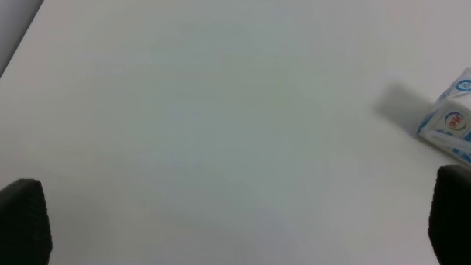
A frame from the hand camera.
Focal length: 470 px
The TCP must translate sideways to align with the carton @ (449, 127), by eighteen centimetres to the right.
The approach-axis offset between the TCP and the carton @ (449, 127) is twenty-three centimetres.
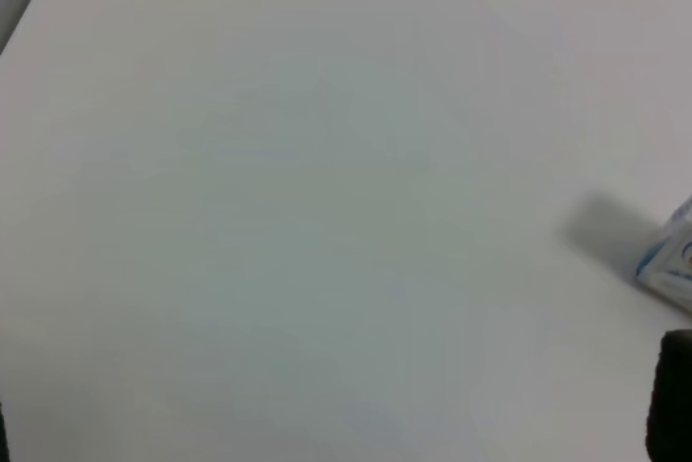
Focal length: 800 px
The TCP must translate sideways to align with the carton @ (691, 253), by eighteen centimetres to the right.
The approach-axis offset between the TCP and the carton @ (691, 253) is twenty-three centimetres.
